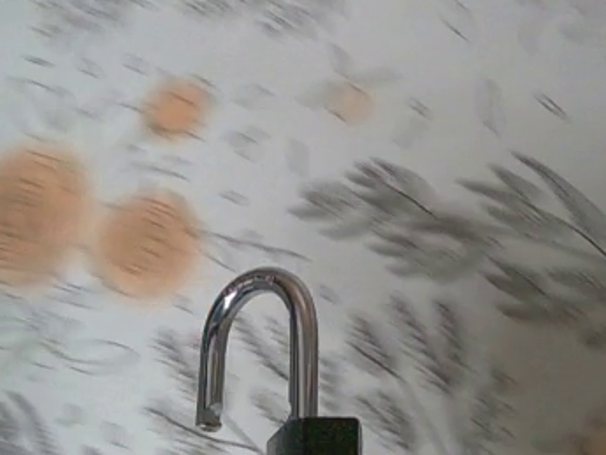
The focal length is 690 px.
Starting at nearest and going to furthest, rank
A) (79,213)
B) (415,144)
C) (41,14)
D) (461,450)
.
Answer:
(461,450) → (415,144) → (79,213) → (41,14)

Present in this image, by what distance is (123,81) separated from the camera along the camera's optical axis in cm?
19.7

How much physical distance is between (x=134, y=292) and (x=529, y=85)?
11.1 centimetres

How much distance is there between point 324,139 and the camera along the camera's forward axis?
0.568 ft

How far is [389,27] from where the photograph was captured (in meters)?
0.175

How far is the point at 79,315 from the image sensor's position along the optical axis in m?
0.182

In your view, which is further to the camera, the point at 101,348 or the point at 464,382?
the point at 101,348

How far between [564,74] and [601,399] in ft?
0.241

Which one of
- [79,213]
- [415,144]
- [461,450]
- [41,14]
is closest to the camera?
[461,450]

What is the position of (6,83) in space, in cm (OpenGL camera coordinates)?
(-9.1, 4.4, -21.1)

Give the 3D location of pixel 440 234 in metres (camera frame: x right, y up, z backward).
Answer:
(0.032, -0.002, -0.158)

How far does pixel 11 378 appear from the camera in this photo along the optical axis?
0.184 m

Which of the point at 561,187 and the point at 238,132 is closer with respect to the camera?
the point at 561,187

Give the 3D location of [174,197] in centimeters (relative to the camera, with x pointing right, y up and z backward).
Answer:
(-3.4, 0.8, -18.2)

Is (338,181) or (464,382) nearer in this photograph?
(464,382)

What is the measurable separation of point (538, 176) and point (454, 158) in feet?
0.064

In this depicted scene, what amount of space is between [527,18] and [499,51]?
1.1 cm

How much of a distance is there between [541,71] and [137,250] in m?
0.110

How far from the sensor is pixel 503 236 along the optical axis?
15.4cm

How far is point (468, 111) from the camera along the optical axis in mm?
164

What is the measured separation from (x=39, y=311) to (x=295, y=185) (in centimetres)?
7.9

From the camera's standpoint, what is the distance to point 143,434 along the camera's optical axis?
0.168 meters

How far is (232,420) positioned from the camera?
0.162 m
